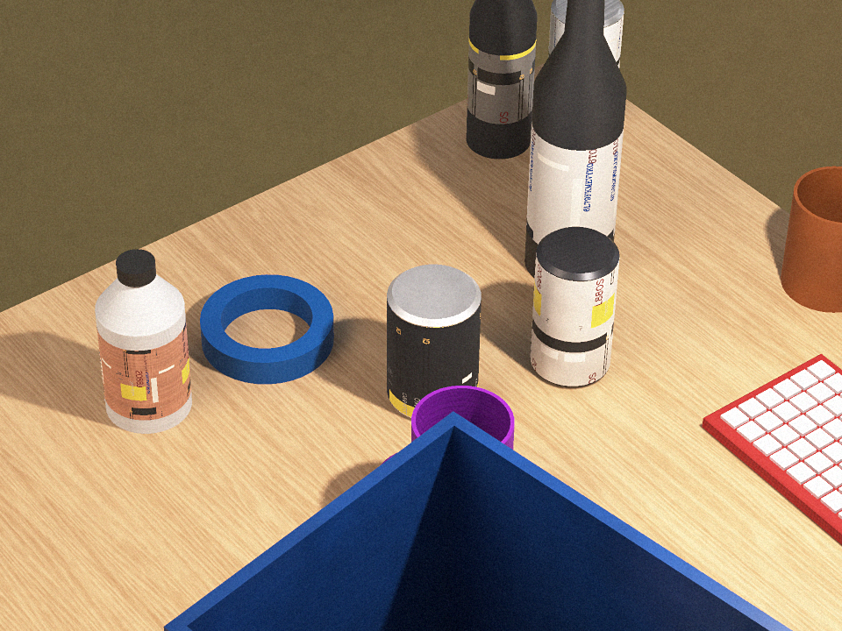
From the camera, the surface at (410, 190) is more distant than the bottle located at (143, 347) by 1.0 ft.
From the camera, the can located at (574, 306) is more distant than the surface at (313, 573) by 1.1 ft.
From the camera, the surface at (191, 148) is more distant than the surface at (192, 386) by 4.5 ft.
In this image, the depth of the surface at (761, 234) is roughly 6.6 ft.
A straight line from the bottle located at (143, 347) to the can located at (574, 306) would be 1.1 ft long.
